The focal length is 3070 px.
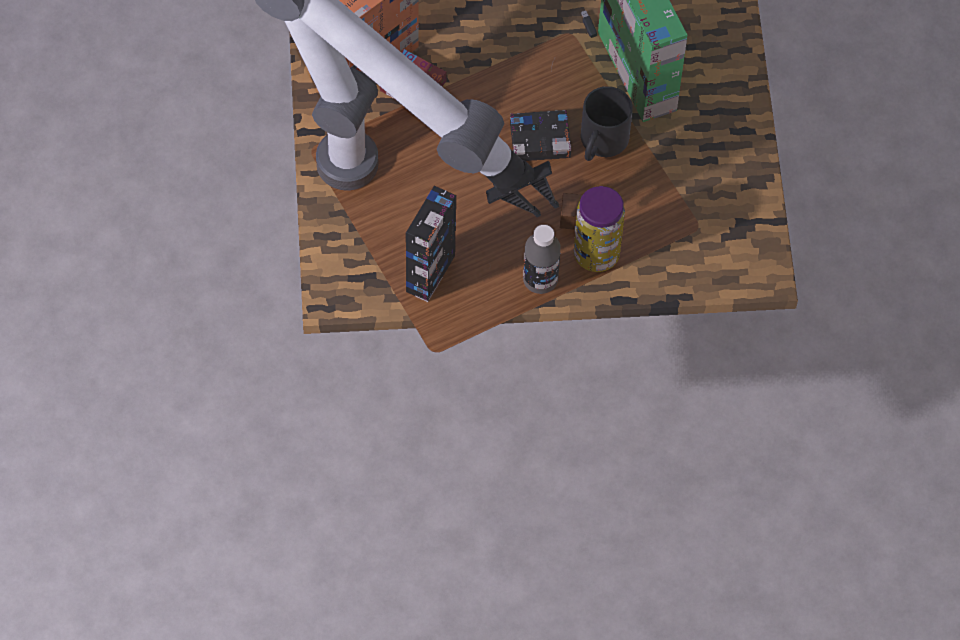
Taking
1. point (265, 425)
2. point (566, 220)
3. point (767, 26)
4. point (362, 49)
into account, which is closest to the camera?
point (362, 49)

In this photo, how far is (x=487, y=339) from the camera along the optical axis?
5641 millimetres

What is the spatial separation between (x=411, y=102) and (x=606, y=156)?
1.569ft

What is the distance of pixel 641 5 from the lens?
15.507ft

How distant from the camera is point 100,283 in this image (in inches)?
223.68

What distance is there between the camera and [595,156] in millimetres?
4853

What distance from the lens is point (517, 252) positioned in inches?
187.70

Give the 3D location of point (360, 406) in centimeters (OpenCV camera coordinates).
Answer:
(-21.7, 15.7, 557.1)

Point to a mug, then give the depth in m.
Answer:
(606,122), 4.878 m

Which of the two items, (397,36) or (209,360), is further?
(209,360)

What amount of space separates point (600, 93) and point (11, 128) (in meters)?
1.481

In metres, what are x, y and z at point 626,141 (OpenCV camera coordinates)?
(0.231, -0.282, 4.845)

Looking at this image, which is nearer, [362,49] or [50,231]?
[362,49]

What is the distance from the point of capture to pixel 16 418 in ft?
18.197

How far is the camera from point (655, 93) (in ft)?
15.815

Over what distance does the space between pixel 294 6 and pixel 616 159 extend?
67.6 centimetres

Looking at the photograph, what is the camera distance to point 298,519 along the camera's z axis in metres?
5.462

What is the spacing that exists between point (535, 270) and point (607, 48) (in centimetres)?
46.6
